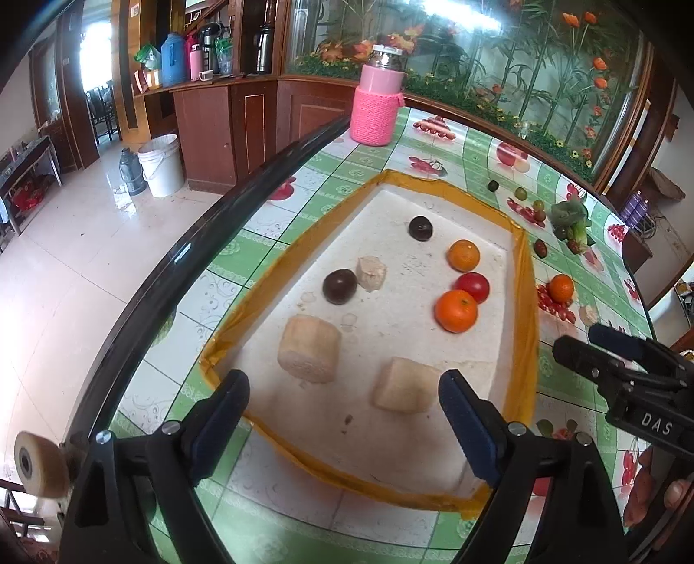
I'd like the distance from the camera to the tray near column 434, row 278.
Looks like 239 millimetres.
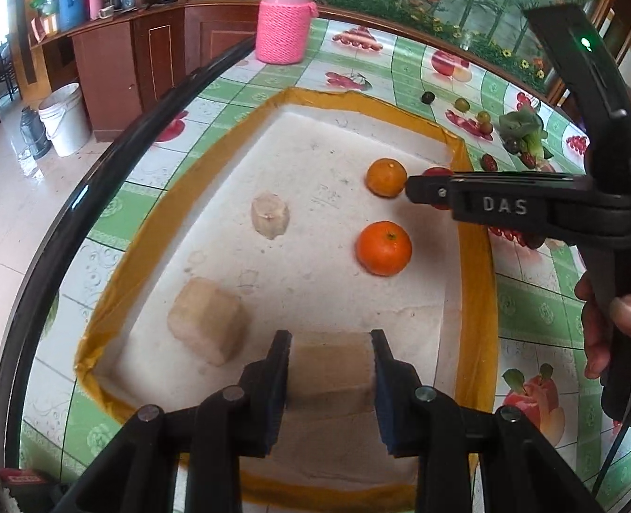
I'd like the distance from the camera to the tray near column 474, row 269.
Looks like 165 millimetres.
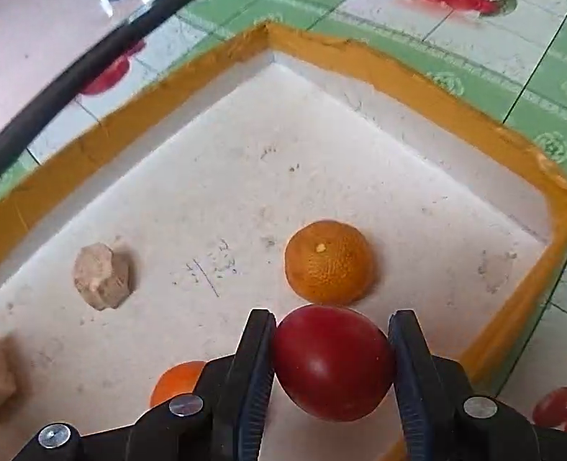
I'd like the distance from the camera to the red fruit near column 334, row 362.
Looks like 101 millimetres.
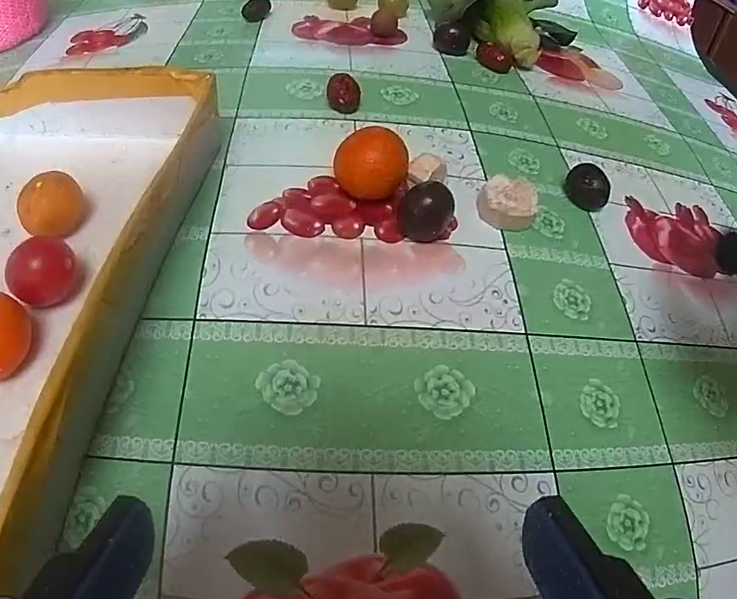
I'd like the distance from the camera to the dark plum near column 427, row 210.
Looks like 224 millimetres.
